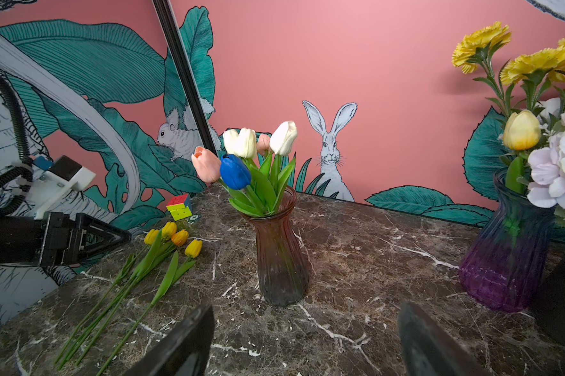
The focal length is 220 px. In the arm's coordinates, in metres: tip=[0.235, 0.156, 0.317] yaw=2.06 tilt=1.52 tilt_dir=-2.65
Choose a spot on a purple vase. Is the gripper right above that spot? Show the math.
Purple vase: at (505, 271)
Where the gripper would land: below the image
Error right in the image ≈ 0.301 m
Error up in the image ≈ 0.185 m
Image right, in the arm's axes = (cos(yaw), sin(yaw)) = (cos(2.06), sin(2.06)) = (-0.470, 0.883)
Image up, in the arm's axes = (-sin(yaw), cos(yaw)) = (-0.883, -0.470)
Move = error right · image right + error up · image up = 0.301 · (-0.470, 0.883) + 0.185 · (-0.883, -0.470) = (-0.305, 0.179) m
Goal = tip + move = (0.235, 0.156) + (-0.305, 0.179) = (-0.070, 0.335) m
Length of the move = √((-0.305)² + 0.179²) = 0.354 m
Lined up (within 0.02 m)? 0.354 ≥ 0.02, so no
